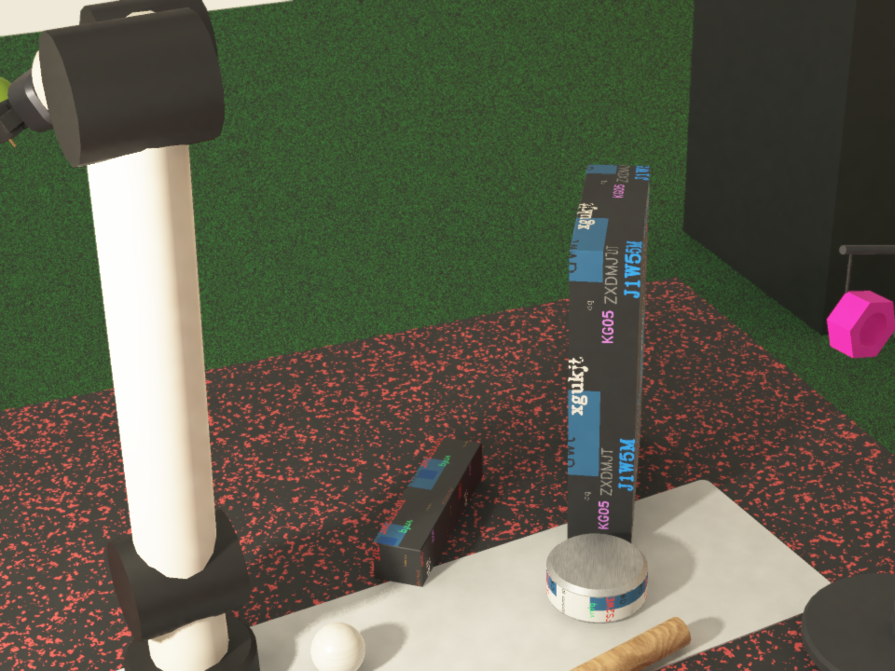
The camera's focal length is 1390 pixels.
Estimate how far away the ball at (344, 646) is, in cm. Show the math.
True size ≈ 4.1 cm
Edges: (311, 646), (364, 646)
Apparent size = 364 - 311 = 53 px
Distance from the camera = focal length × true size / apparent size = 1390 × 4.1 / 53 = 107.5 cm
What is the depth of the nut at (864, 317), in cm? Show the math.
True size ≈ 4.3 cm
Edges: (845, 353), (877, 294)
Apparent size = √((877 - 845)² + (353 - 294)²) = 67 px
Distance from the camera = focal length × true size / apparent size = 1390 × 4.3 / 67 = 89.2 cm
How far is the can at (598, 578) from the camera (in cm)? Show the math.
True size ≈ 8.3 cm
Edges: (546, 578), (647, 578)
Apparent size = 647 - 546 = 101 px
Distance from the camera = focal length × true size / apparent size = 1390 × 8.3 / 101 = 114.2 cm
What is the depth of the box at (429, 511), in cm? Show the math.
True size ≈ 5.6 cm
Edges: (402, 496), (455, 525)
Apparent size = √((455 - 402)² + (525 - 496)²) = 60 px
Distance from the camera = focal length × true size / apparent size = 1390 × 5.6 / 60 = 129.7 cm
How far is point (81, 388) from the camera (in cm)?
275.1
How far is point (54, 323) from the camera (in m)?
3.005
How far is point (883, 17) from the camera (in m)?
2.548
